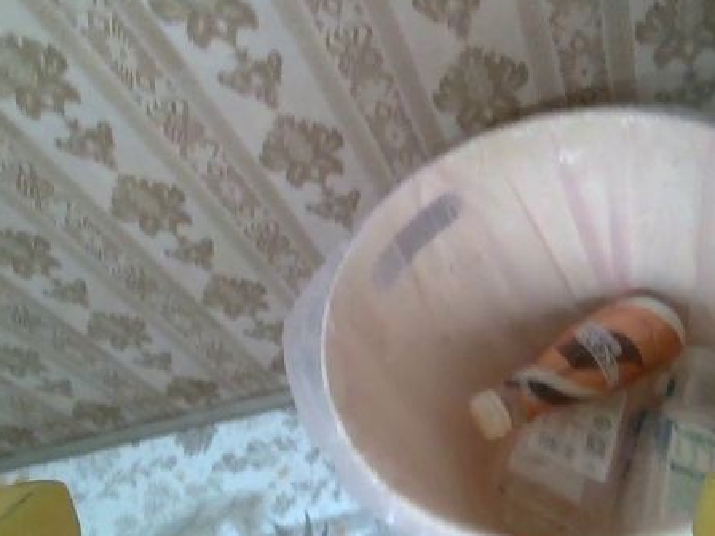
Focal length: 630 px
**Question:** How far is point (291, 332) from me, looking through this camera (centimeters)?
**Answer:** 37.8 centimeters.

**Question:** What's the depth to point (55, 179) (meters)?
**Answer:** 0.497 meters.

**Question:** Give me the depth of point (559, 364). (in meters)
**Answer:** 0.438 meters.

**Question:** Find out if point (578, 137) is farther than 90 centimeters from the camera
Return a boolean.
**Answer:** False

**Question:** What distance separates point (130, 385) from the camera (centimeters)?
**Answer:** 74.1 centimeters.

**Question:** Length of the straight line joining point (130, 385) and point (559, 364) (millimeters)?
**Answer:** 515 millimeters.

